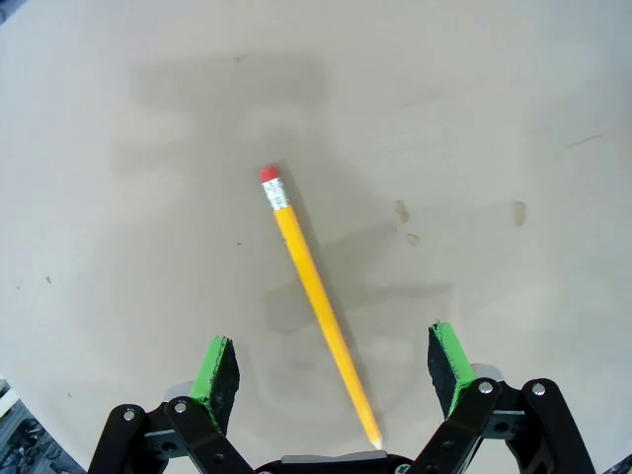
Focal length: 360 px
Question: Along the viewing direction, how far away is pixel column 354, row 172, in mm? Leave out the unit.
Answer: 144

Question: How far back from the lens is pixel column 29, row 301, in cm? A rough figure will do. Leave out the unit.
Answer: 17

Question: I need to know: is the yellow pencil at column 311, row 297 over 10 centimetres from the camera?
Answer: Yes

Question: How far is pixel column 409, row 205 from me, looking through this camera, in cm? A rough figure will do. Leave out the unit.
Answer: 15

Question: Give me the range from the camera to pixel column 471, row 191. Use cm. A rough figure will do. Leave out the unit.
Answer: 15

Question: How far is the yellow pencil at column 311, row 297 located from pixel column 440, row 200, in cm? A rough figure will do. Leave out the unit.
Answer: 7

